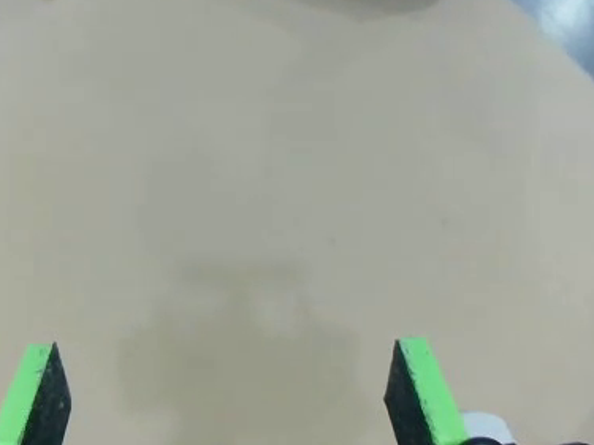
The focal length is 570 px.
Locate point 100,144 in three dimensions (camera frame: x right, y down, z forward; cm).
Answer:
(-15.0, -5.9, 41.9)

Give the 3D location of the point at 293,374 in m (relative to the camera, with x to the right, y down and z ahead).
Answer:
(-0.001, 0.109, 0.403)

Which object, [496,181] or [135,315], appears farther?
[496,181]

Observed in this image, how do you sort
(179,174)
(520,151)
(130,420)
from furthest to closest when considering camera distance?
(520,151) > (179,174) > (130,420)

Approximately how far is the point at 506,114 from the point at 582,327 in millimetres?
185

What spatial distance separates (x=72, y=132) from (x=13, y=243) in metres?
0.10

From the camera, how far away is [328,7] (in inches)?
17.93

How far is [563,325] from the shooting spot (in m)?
0.42

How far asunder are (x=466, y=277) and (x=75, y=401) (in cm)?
30.4

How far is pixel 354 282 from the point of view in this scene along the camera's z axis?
0.42 m

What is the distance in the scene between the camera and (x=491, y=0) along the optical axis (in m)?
0.47

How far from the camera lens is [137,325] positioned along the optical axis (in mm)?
399

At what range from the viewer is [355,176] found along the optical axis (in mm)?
431

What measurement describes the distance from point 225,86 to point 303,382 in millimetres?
231

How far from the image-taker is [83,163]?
1.364 feet

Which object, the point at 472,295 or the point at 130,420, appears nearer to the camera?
the point at 130,420

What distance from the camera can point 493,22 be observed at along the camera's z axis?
46.7 cm

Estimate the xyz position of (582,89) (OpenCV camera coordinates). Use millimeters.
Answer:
(258, -114, 465)

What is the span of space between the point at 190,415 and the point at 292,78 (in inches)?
10.46

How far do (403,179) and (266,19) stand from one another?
6.65 inches

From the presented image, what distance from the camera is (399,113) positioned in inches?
17.46

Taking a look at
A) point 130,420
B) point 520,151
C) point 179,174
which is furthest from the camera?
point 520,151

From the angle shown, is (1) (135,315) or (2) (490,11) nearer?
(1) (135,315)
